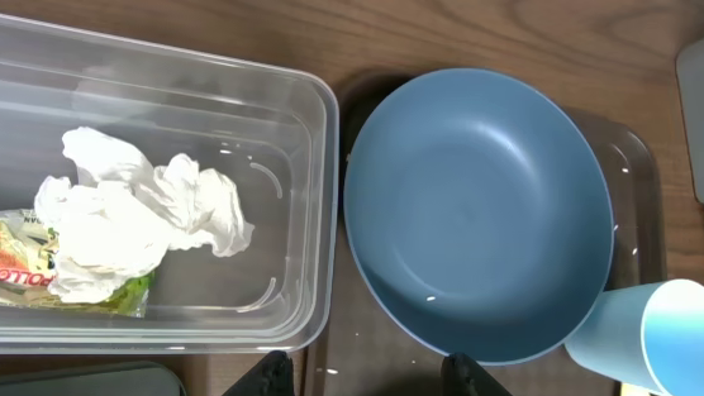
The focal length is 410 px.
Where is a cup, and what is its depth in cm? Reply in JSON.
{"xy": [655, 339], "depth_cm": 30.0}
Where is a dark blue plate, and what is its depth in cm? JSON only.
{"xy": [477, 201], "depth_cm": 32.5}
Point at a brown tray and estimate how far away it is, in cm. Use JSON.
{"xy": [372, 391], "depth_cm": 28.1}
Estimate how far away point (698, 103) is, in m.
0.398
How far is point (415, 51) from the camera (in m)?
0.340
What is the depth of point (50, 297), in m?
0.225
